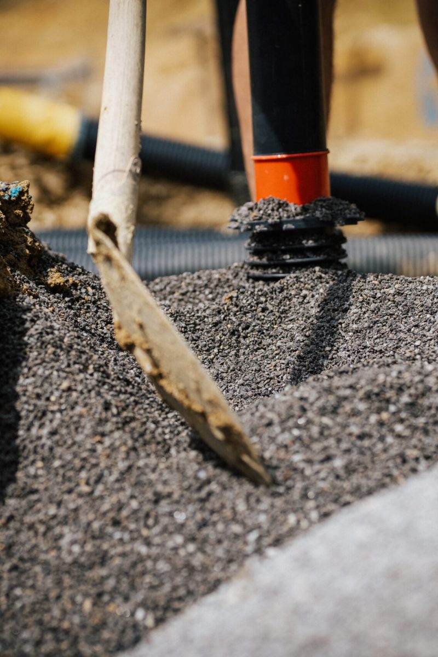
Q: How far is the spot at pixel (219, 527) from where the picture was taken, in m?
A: Roughly 1.045 m.
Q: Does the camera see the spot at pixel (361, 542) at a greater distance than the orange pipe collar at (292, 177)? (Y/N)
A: N
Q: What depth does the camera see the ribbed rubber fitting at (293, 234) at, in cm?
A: About 150.6 cm.
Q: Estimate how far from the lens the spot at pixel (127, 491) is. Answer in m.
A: Close to 1.078 m.
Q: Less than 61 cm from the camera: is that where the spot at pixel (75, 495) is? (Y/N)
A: N
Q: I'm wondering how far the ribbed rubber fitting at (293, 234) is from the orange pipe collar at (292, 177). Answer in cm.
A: Close to 9.0 cm.
